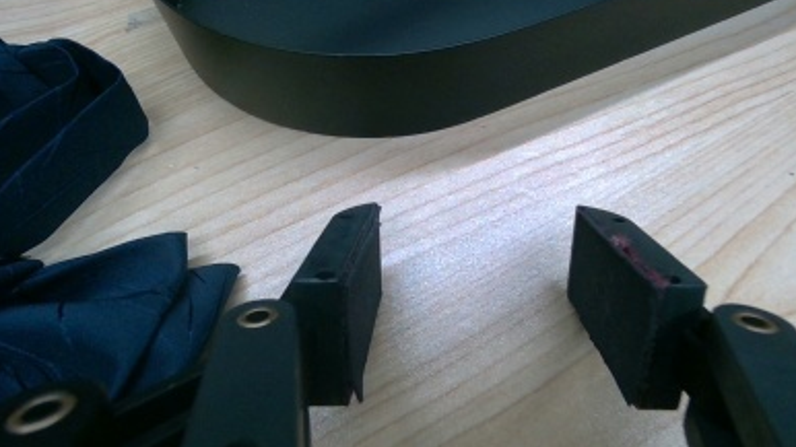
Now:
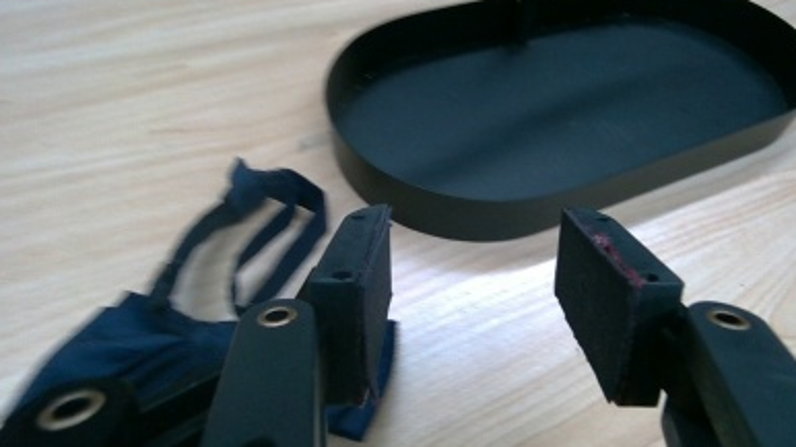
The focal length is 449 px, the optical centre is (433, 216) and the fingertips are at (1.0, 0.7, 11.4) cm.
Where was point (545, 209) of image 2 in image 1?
[495, 70]
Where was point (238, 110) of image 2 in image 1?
out of view
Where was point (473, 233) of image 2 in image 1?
[380, 126]
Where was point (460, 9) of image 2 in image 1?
out of view
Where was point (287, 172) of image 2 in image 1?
[65, 44]
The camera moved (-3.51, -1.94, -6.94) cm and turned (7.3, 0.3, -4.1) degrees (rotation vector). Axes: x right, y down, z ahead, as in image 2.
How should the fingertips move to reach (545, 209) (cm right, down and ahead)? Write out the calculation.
In image 1: (495, 70)
Lens distortion: small
Corrected for the turn = (495, 70) rotated by (-7.3, -0.3, 4.1) degrees = (499, 136)
Parallax in y = 136 - 209 = -73 px
Pixels from centre = 136 - 216 = -80 px
Depth = (focal length * move down - pixels from centre * move ahead) / parallax = (449 * (-1.94) - (-80) * (-6.94)) / (-73) = (-871.06 - 555.2) / (-73) = -1426.26 / (-73) = 19.5 cm
Right of the camera = (x - centre x) * depth / focal length = (545 - 433) * 19.5 / 449 = 4.9 cm
Down from the camera = (y - centre y) * depth / focal length = (209 - 216) * 19.5 / 449 = -0.3 cm
From the fingertips = (right, down, depth) - fingertips = (4.9, -0.3, 19.5) - (1.0, 0.7, 11.4) = (3.9, -1.0, 8.1) cm
Between the fingers? no
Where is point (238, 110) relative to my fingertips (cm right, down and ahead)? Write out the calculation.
In image 1: out of view, so can't triangulate
Depth by eye ~ 25.2 cm
Right of the camera = (x - centre x) * depth / focal length = (238 - 433) * 25.2 / 449 = -10.9 cm
Down from the camera = (y - centre y) * depth / focal length = (110 - 216) * 25.2 / 449 = -5.9 cm
From the fingertips = (right, down, depth) - fingertips = (-10.9, -5.9, 25.2) - (1.0, 0.7, 11.4) = (-11.9, -6.6, 13.8) cm
Between the fingers? no
